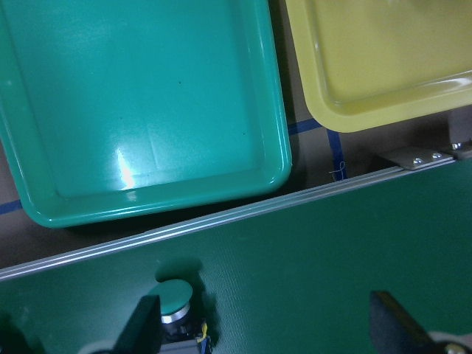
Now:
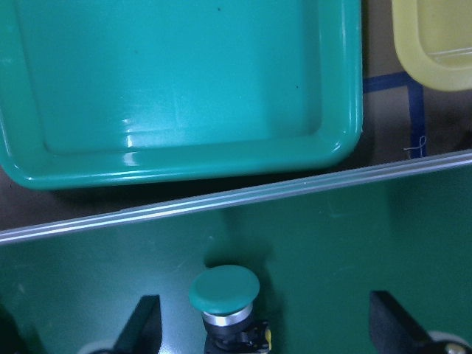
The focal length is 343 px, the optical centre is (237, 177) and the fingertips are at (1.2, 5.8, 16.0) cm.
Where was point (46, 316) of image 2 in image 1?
[47, 329]
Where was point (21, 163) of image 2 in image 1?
[41, 209]
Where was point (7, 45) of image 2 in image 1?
[22, 120]
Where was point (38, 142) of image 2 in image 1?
[52, 190]
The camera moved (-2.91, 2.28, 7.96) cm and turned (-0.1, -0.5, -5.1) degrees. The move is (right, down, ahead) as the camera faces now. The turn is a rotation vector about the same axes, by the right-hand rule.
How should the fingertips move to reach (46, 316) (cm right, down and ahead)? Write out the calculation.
Same point in image 1: (47, 329)
Lens distortion: small
Corrected for the turn = (47, 329) rotated by (0.1, 0.5, 5.1) degrees = (38, 310)
Parallax in x = 38 - 46 = -8 px, too small to triangulate
Depth by eye ≈ 21.7 cm
Right of the camera = (x - centre x) · depth / focal length = (46 - 237) · 21.7 / 343 = -12.1 cm
Down from the camera = (y - centre y) · depth / focal length = (316 - 177) · 21.7 / 343 = 8.8 cm
Offset = (right, down, depth) - fingertips = (-12.1, 8.8, 21.7) - (1.2, 5.8, 16.0) = (-13.3, 3.0, 5.7) cm
Is that point where the fingertips would close? no
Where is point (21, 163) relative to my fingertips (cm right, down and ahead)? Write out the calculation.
Same point in image 1: (41, 209)
Lens distortion: small
Corrected for the turn = (41, 209) rotated by (0.1, 0.5, 5.1) degrees = (43, 191)
Parallax in y = 191 - 163 = 28 px
Pixels from centre = 191 - 177 = 14 px
Depth = (focal length · move down - pixels from centre · move ahead) / parallax = (343 · 2.28 - 14 · 7.96) / 28 = (782.04 - 111.44) / 28 = 670.6 / 28 = 23.9 cm
Right of the camera = (x - centre x) · depth / focal length = (21 - 237) · 23.9 / 343 = -15.1 cm
Down from the camera = (y - centre y) · depth / focal length = (163 - 177) · 23.9 / 343 = -1.0 cm
Offset = (right, down, depth) - fingertips = (-15.1, -1.0, 23.9) - (1.2, 5.8, 16.0) = (-16.3, -6.8, 7.9) cm
Is that point where the fingertips would close? no
